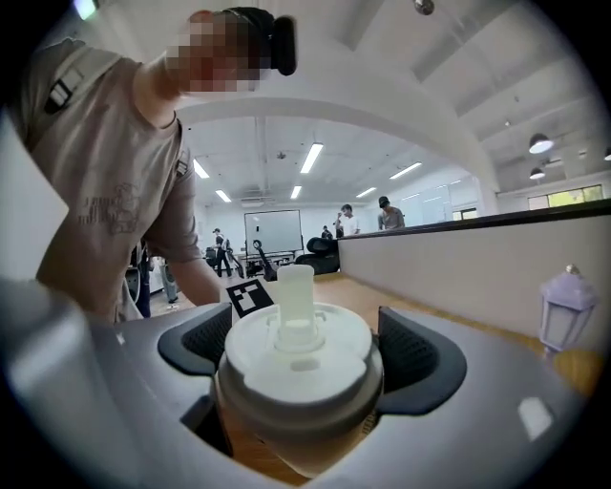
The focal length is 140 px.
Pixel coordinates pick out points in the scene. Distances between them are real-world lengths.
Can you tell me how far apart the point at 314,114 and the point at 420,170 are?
5.221 m

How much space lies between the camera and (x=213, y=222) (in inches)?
217.53

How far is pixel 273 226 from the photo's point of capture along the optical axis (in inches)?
120.26

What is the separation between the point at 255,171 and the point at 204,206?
117.57 inches

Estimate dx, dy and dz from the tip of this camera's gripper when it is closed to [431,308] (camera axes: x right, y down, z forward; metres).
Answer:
(0.412, 0.166, 0.239)

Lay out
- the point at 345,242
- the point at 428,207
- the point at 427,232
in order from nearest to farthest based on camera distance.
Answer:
the point at 427,232, the point at 345,242, the point at 428,207

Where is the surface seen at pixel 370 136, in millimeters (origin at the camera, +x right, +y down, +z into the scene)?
(1798, -2816, 3242)

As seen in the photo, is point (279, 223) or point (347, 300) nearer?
point (347, 300)

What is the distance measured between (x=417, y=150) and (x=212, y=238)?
828.1cm

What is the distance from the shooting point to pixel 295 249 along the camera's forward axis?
10.055 feet

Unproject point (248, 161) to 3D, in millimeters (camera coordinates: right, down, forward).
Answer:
(-1681, -2322, 3866)

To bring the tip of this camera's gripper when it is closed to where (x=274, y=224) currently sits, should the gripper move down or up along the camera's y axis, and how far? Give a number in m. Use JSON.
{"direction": "up", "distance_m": 0.366}

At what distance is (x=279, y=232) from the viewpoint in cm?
305.8

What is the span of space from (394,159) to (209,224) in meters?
7.664

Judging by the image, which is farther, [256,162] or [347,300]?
[256,162]

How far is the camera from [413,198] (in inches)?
179.33

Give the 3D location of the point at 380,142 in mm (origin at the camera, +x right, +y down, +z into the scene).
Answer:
(2218, -2839, 3493)

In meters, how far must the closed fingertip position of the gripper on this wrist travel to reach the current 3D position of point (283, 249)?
2.969

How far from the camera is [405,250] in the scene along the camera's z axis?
0.471 metres

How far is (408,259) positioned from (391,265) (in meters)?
0.092

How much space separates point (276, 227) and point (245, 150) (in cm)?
236.8

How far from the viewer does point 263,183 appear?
5375mm

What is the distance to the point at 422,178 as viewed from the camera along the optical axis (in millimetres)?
4118

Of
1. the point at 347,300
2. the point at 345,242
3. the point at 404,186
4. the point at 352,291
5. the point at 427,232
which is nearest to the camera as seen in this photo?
the point at 427,232

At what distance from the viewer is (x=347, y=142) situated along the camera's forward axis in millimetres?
3567

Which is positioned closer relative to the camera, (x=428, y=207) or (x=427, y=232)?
(x=427, y=232)

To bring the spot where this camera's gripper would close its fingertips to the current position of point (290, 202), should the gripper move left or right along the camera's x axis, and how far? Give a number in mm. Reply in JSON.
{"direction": "left", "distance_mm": 607}
